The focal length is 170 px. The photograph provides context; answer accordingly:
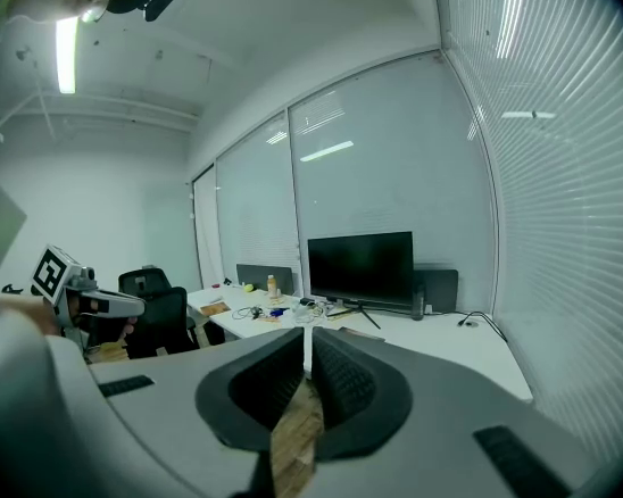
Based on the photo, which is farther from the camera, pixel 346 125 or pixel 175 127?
pixel 175 127

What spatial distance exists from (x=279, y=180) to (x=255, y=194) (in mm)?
329

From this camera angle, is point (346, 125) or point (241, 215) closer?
point (346, 125)

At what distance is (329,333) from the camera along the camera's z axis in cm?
9.4

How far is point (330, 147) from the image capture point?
1.093m

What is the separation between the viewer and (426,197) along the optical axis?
0.811 metres

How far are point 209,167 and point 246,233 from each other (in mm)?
1346

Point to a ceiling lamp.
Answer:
(65, 51)

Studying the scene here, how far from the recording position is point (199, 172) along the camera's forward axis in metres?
2.227

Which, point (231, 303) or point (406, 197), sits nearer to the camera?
point (406, 197)

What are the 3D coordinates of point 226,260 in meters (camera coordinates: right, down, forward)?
(-1.019, 0.144, 1.947)

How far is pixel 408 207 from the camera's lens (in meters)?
0.873

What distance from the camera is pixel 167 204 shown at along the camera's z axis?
2.272 meters

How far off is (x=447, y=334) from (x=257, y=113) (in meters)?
2.312

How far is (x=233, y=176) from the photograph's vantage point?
1.758 metres

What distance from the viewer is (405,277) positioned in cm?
74.2

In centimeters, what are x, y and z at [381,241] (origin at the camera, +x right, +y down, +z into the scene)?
(33.9, -3.6, 80.3)

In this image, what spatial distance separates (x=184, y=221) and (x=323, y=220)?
2.560 metres
